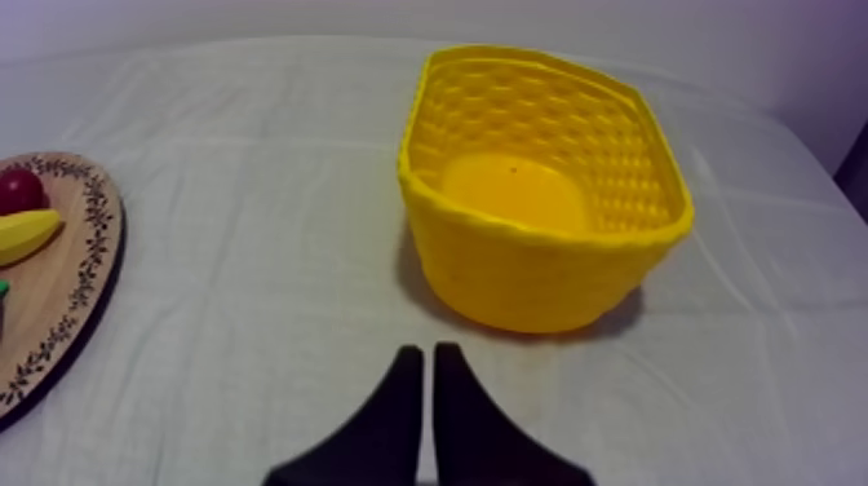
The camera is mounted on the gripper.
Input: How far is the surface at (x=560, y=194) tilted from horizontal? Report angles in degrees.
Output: 4
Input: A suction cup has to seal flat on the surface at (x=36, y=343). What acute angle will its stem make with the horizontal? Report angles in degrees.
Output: 80
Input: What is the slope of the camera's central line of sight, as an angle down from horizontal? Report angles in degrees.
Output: 46
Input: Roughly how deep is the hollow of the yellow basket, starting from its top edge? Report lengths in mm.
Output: 100
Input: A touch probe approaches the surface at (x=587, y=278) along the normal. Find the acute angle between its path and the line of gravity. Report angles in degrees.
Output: 83
